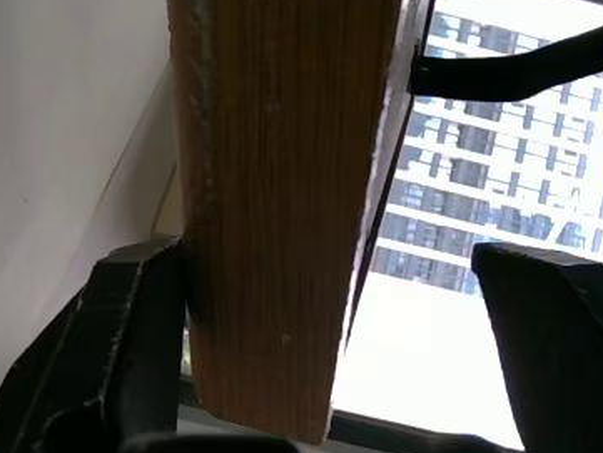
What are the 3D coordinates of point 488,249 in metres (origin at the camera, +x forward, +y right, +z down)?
(0.111, 0.031, 0.004)

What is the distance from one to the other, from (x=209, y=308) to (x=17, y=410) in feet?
0.133

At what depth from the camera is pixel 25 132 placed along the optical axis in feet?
0.798

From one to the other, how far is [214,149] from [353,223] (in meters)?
0.022

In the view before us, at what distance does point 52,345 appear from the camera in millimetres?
71

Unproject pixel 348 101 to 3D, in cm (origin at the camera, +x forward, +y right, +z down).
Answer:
(8.3, 0.6, -1.6)

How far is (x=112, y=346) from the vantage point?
2.75 inches

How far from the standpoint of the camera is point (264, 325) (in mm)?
106

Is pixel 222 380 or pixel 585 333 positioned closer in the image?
pixel 585 333

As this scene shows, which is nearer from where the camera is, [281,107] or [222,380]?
[281,107]

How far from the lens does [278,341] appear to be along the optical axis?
108 millimetres

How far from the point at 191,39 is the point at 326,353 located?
0.179 feet

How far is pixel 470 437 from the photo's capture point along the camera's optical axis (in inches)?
2.66

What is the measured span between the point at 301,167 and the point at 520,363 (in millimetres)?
42

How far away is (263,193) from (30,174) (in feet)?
0.628

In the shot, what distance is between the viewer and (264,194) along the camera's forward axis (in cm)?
9.3

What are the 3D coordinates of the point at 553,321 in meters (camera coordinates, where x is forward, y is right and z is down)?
(0.085, 0.032, 0.012)

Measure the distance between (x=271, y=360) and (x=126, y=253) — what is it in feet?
0.100

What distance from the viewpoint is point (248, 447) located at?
0.207 ft

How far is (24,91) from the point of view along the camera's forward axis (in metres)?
0.235
